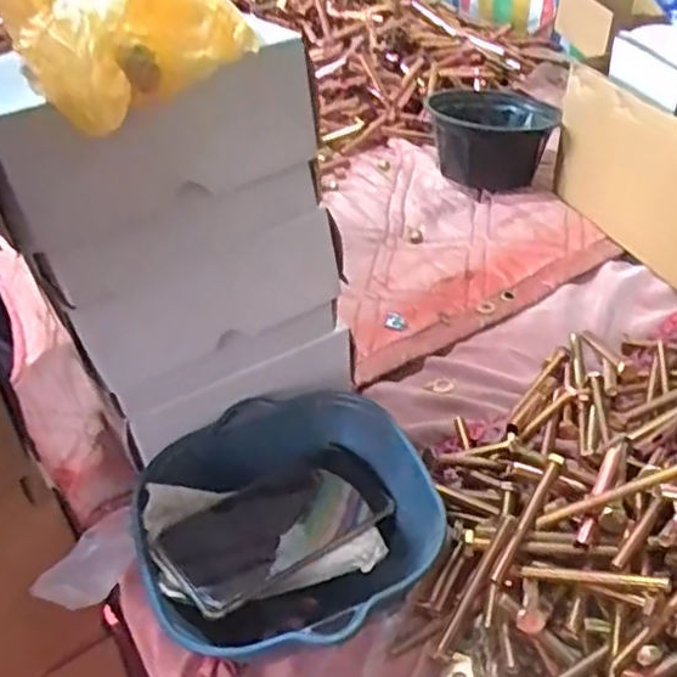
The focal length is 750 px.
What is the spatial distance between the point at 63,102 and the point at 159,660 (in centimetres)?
35.4

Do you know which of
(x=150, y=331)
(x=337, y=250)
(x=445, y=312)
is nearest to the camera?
(x=150, y=331)

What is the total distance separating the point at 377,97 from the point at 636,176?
40.1cm

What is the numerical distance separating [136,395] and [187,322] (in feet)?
0.203

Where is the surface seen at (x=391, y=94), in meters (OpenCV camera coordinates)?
(0.075, -0.326, 1.033)

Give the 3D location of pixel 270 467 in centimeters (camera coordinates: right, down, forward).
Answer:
(-5.6, 10.9, 63.1)

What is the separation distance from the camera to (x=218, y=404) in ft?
1.762

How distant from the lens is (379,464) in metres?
0.537

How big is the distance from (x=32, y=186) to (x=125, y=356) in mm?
122

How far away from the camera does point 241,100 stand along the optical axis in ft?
1.443

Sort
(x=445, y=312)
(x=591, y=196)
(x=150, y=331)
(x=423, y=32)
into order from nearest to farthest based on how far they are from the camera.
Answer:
(x=150, y=331) → (x=445, y=312) → (x=591, y=196) → (x=423, y=32)

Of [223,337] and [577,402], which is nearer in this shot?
[223,337]

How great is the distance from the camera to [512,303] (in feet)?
2.471

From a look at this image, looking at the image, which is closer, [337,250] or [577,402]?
[337,250]

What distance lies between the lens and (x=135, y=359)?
486 mm

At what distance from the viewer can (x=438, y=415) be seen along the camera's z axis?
2.030 feet

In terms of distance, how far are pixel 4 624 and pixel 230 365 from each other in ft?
0.750

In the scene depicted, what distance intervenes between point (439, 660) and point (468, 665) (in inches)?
0.76

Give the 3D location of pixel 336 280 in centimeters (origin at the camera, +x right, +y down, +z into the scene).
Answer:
(-0.1, -4.1, 54.3)

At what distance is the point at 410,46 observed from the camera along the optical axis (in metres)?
1.056

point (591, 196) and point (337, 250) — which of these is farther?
point (591, 196)

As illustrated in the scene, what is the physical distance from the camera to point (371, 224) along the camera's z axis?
2.794 feet

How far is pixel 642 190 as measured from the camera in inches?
29.59
